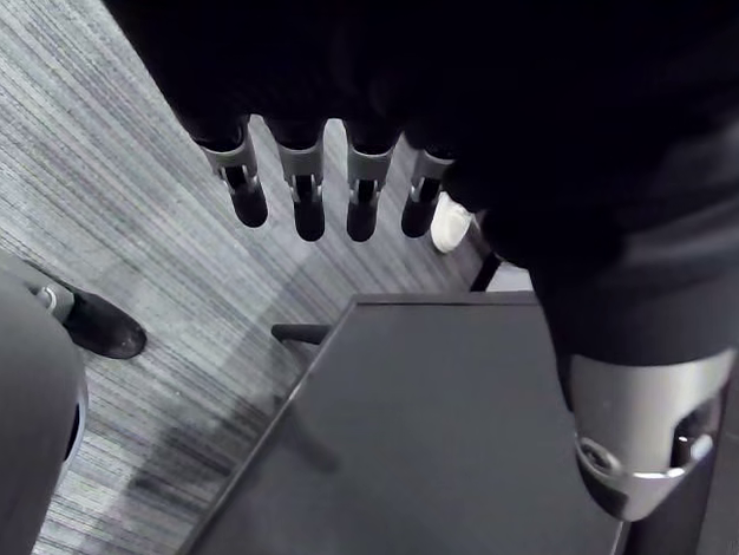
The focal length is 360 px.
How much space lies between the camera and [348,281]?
764 millimetres

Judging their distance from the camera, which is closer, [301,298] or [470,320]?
[470,320]

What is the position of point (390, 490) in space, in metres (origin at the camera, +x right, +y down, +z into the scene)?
(0.016, 0.162, 0.265)

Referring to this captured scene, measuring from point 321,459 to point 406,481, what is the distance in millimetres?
108

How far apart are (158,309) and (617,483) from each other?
0.615 meters

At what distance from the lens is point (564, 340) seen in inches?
2.47

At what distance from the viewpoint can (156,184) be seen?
0.554 m

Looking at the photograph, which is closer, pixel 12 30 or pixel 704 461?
pixel 704 461

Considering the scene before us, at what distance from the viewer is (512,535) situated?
19.5 cm

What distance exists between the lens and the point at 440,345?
0.331 m

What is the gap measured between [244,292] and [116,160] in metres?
0.266

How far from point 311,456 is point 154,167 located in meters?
0.484

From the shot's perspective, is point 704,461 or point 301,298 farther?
point 301,298

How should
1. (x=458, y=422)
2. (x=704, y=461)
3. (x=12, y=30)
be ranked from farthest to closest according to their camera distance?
1. (x=12, y=30)
2. (x=458, y=422)
3. (x=704, y=461)

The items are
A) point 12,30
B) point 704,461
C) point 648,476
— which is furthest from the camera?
point 12,30

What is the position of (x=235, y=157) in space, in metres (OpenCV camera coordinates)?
(-0.046, -0.041, 0.123)

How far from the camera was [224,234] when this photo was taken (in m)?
0.612

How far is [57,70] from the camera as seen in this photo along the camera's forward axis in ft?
1.581

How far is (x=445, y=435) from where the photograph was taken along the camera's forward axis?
0.870 ft

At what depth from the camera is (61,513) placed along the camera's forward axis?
1.556 ft

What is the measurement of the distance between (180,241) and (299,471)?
16.14 inches

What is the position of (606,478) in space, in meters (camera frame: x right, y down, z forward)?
(0.047, 0.040, 0.068)

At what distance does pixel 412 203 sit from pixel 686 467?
0.116m
